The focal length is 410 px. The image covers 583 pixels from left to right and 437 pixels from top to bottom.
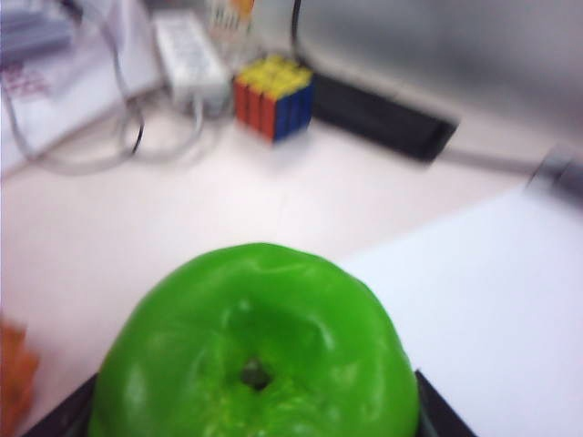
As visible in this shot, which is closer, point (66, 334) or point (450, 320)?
point (66, 334)

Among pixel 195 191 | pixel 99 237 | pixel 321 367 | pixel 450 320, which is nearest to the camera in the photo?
pixel 321 367

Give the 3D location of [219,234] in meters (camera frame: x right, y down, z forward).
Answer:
(-0.061, 0.014, 0.330)

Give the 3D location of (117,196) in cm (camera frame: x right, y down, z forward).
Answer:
(-15.1, -1.8, 35.1)

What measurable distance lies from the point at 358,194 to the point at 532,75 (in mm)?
246

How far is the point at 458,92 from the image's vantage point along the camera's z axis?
50.4 centimetres

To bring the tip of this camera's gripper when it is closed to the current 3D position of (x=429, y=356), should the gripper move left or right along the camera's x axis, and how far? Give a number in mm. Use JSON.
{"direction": "right", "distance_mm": 95}

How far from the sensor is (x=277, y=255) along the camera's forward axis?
0.342 ft

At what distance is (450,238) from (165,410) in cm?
31.3

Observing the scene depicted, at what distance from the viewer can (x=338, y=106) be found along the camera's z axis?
18.79 inches

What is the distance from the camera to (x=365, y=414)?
0.252ft

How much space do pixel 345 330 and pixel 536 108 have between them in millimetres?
478

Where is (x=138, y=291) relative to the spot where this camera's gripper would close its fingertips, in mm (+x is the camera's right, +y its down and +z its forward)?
(-101, 14, 191)

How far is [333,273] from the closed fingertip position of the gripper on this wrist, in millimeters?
30

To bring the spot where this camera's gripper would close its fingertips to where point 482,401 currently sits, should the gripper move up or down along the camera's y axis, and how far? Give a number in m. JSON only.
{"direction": "down", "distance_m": 0.074}

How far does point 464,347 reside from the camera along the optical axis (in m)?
0.277

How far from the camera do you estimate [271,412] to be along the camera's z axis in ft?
0.248

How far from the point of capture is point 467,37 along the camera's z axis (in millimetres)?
463

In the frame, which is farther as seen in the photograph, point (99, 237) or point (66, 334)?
point (99, 237)

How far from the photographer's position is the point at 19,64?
0.424m

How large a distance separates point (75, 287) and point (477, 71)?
0.461m

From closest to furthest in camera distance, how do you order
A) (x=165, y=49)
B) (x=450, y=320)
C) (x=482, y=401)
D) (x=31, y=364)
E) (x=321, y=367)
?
1. (x=321, y=367)
2. (x=31, y=364)
3. (x=482, y=401)
4. (x=450, y=320)
5. (x=165, y=49)

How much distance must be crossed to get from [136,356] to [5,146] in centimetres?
35.9

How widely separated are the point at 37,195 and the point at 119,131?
0.335 feet

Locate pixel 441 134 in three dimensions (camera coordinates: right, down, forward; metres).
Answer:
(0.159, -0.091, 0.457)

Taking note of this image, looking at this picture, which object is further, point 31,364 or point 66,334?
point 66,334

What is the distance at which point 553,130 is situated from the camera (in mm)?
467
